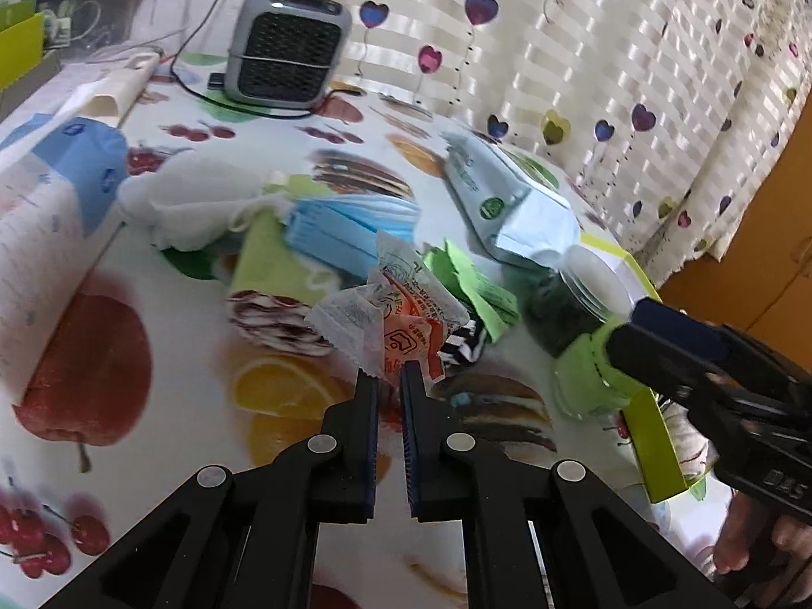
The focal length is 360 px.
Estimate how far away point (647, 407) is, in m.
0.205
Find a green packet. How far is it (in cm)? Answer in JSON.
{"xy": [493, 303], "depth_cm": 21.9}
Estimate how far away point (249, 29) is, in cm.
26.0
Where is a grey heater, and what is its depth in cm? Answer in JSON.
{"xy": [291, 36], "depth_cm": 28.1}
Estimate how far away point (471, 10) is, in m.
0.471
